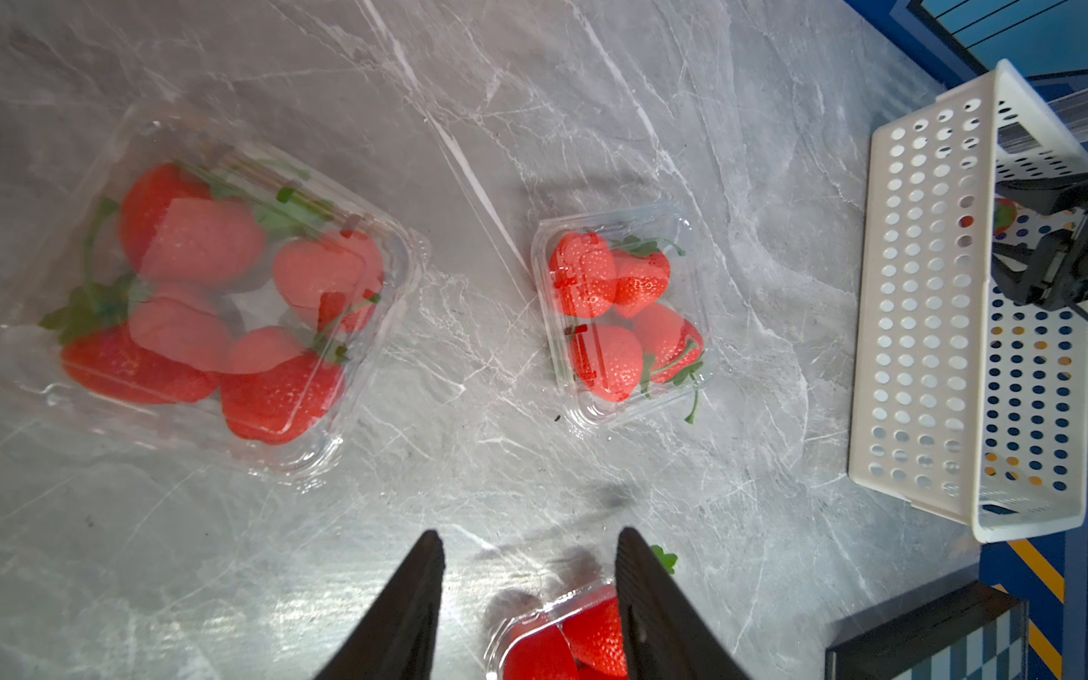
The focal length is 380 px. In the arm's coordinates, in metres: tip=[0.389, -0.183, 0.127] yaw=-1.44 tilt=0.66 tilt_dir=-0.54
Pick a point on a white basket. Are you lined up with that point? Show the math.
White basket: at (938, 451)
Where the gripper would land if it went straight down: (439, 446)
Error right in the image ≈ 0.351 m
Error up in the image ≈ -0.025 m
Image right, in the arm's axes = (cos(yaw), sin(yaw)) = (cos(-1.44), sin(-1.44)) = (0.130, -0.991)
Image up, in the arm's axes = (-sin(yaw), cos(yaw)) = (0.991, 0.130)
Move = error right × image right + error up × image up = 0.351 × (0.130, -0.991) + (-0.025) × (0.991, 0.130) = (0.021, -0.351) m
New position = tip + move = (0.389, -0.183) + (0.021, -0.351) = (0.410, -0.534) m
Distance to move = √(0.021² + (-0.351)²) = 0.352 m
Lined up (within 0.02 m)? 0.352 ≥ 0.02, so no
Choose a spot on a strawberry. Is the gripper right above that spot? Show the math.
Strawberry: at (579, 265)
Where the gripper would land if it went straight down: (439, 446)
Error right in the image ≈ 0.060 m
Error up in the image ≈ 0.085 m
Image right, in the arm's axes = (cos(yaw), sin(yaw)) = (cos(-1.44), sin(-1.44)) = (0.130, -0.991)
Image up, in the arm's axes = (-sin(yaw), cos(yaw)) = (0.991, 0.130)
Move = error right × image right + error up × image up = 0.060 × (0.130, -0.991) + 0.085 × (0.991, 0.130) = (0.092, -0.048) m
New position = tip + move = (0.389, -0.183) + (0.092, -0.048) = (0.481, -0.231) m
Distance to move = √(0.092² + (-0.048)²) = 0.104 m
Lined up (within 0.02 m)? 0.104 ≥ 0.02, so no
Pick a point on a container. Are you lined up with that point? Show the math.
Container: at (205, 244)
Where the gripper would land if it went straight down: (439, 446)
Error right in the image ≈ -0.085 m
Error up in the image ≈ 0.080 m
Image right, in the arm's axes = (cos(yaw), sin(yaw)) = (cos(-1.44), sin(-1.44)) = (0.130, -0.991)
Image up, in the arm's axes = (-sin(yaw), cos(yaw)) = (0.991, 0.130)
Move = error right × image right + error up × image up = -0.085 × (0.130, -0.991) + 0.080 × (0.991, 0.130) = (0.068, 0.095) m
New position = tip + move = (0.389, -0.183) + (0.068, 0.095) = (0.457, -0.088) m
Distance to move = √(0.068² + 0.095²) = 0.117 m
Lined up (within 0.02 m)? 0.117 ≥ 0.02, so no
